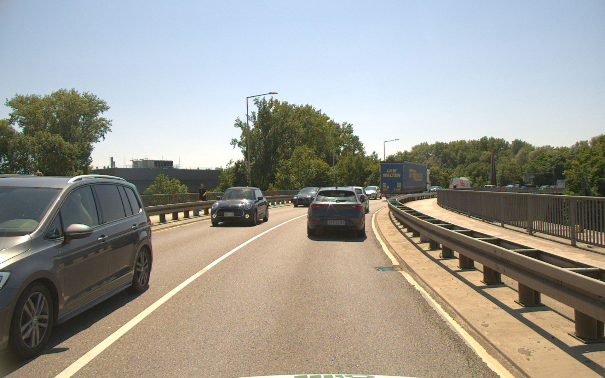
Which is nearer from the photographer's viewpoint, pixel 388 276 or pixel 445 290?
pixel 445 290

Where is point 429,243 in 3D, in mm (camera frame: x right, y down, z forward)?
(2876, 1300, 11955)

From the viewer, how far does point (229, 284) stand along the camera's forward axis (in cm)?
790

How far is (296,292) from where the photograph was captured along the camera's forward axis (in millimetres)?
7313

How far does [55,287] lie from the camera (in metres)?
4.89

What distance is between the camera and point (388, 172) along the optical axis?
53598 millimetres

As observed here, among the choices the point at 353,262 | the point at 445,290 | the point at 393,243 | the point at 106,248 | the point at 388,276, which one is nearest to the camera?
the point at 106,248

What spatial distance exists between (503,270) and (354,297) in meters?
2.06

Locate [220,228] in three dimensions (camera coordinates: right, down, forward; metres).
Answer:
(-3.10, 1.44, 18.06)

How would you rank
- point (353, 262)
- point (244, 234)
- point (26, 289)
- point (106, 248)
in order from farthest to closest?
point (244, 234)
point (353, 262)
point (106, 248)
point (26, 289)

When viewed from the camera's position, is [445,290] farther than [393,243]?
No

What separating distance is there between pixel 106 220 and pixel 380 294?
3777 millimetres

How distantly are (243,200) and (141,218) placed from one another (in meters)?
12.9

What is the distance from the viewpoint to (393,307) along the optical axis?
6.38 metres

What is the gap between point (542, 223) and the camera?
12.2 metres

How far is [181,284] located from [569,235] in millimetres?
8007

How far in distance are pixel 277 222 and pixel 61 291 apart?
15.5 m

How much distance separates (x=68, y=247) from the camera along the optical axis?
206 inches

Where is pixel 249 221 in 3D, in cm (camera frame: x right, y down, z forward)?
(-222, 130, 1961)

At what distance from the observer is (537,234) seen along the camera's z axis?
1243cm

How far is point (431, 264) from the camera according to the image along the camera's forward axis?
9.27 m

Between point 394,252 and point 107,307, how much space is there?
6.73 metres

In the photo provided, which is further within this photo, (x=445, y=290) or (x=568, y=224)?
(x=568, y=224)
